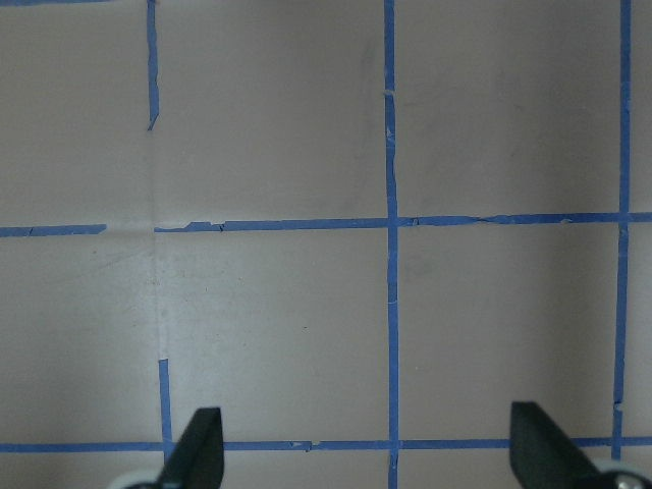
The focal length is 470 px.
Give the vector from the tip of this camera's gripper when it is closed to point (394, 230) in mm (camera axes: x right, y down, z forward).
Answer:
(58, -74, 333)

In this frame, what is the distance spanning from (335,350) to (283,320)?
65 millimetres

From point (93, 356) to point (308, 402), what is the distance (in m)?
0.240

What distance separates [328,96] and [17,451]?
522mm

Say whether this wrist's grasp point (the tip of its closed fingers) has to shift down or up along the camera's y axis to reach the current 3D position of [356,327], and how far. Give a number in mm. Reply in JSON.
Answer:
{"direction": "down", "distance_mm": 29}

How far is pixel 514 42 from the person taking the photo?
0.471m

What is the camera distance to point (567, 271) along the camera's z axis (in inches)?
19.35

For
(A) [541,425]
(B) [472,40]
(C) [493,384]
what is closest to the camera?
(A) [541,425]

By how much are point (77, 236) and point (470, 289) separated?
1.378 feet

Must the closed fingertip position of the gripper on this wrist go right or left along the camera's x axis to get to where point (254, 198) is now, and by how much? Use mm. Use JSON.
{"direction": "left", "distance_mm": 89}

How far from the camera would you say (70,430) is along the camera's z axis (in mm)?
525

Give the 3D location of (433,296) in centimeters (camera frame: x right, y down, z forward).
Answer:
(11.2, 5.4, 49.9)

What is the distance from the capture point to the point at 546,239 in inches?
19.25

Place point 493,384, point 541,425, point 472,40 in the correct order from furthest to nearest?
point 493,384 → point 472,40 → point 541,425

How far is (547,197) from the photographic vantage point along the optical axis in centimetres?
48.5

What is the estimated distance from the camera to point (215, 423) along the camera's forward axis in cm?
13.7

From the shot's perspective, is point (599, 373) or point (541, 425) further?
point (599, 373)

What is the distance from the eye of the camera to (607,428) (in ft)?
1.660

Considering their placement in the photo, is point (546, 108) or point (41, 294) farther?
point (41, 294)

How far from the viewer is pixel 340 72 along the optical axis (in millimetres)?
479

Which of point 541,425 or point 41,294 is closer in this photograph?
point 541,425

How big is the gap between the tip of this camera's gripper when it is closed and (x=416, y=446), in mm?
398

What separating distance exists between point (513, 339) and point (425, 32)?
330 mm

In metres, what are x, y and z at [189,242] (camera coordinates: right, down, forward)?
(-0.145, -0.003, 0.502)

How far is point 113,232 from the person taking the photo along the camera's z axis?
1.650 ft

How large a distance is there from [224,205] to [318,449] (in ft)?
0.934

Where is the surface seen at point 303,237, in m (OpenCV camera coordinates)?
(-0.025, -0.009, 0.497)
